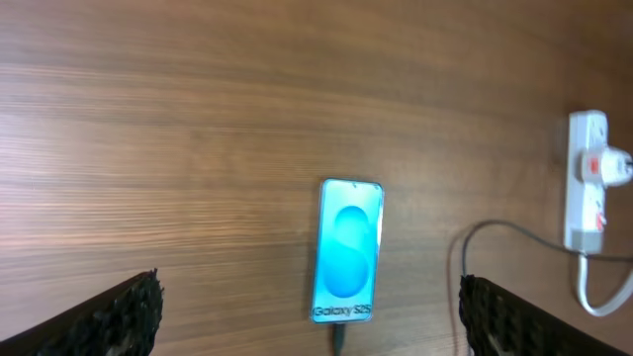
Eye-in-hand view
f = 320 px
<question>real length of the phone near 350,223 (millimetres)? Roughly is fine.</question>
<answer>144mm, roughly.</answer>
<question>What's the camera depth reading for the white power strip near 586,221 (millimetres)? Roughly is fine.</question>
<answer>Roughly 462mm.</answer>
